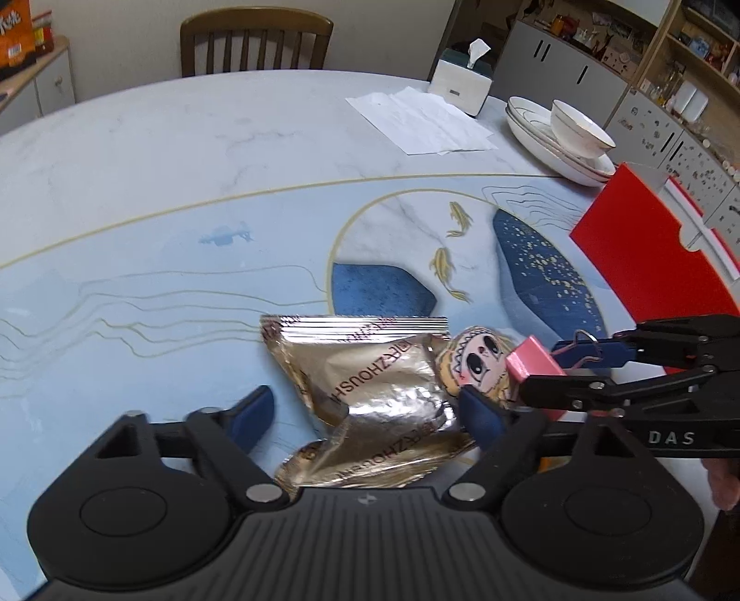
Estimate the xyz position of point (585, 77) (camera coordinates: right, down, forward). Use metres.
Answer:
(1.350, -1.422, 1.456)

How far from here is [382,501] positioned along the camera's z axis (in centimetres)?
5.8

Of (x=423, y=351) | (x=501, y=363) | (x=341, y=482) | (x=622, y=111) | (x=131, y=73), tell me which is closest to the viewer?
(x=341, y=482)

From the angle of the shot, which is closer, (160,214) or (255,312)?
(255,312)

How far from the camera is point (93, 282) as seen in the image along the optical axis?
0.573 feet

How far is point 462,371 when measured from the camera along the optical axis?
16.5 centimetres

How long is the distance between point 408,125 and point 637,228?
0.283 meters

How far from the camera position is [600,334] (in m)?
0.255

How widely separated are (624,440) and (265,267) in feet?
0.674

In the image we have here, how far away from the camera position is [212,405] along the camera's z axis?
0.158 m

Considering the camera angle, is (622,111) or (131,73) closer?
(131,73)

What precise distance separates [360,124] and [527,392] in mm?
330

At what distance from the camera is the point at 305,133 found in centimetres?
31.7

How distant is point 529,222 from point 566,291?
87 millimetres

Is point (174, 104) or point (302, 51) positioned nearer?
point (174, 104)

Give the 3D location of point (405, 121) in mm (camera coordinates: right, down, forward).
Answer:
(47, -227, 378)

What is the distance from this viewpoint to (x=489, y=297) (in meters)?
0.244

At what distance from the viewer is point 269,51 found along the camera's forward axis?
2.734 feet

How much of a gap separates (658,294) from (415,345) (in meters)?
0.284

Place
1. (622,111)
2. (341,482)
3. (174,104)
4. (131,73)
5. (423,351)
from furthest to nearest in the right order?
(622,111) > (131,73) > (174,104) > (423,351) > (341,482)

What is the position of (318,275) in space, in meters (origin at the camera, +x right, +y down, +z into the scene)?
(-0.030, -0.021, 0.219)

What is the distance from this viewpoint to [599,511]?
4.5cm

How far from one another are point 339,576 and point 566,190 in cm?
50.3
